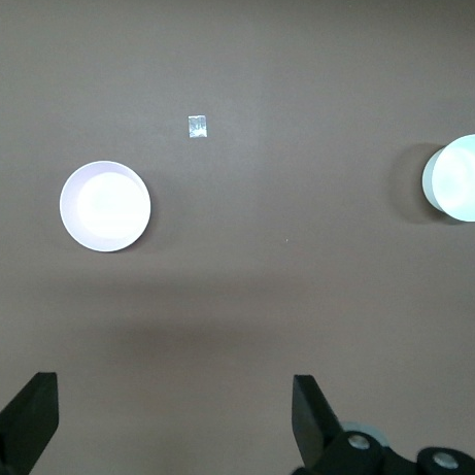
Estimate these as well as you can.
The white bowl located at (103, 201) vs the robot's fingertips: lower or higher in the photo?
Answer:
higher
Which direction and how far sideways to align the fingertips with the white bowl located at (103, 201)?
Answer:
13.1 cm left
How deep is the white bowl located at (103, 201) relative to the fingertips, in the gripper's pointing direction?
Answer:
41.4 cm
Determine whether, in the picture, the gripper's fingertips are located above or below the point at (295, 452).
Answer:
above
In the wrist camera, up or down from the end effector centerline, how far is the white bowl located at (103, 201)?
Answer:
7.0 cm up
